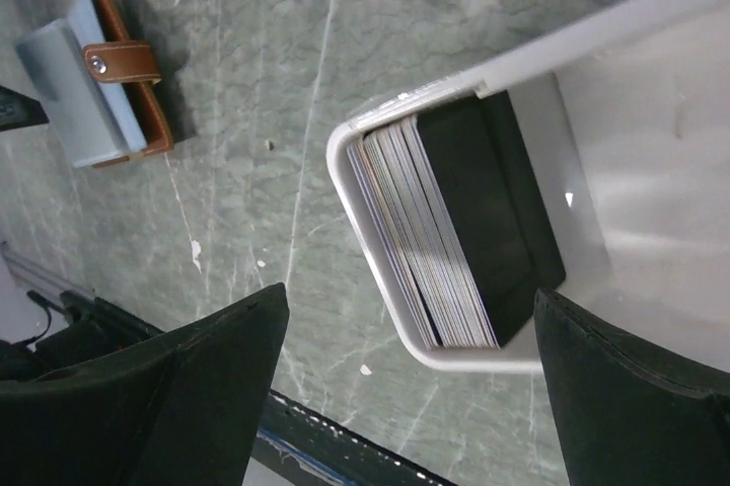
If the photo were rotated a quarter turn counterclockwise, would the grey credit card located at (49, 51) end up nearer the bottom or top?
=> bottom
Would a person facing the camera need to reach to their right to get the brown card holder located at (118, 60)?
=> yes
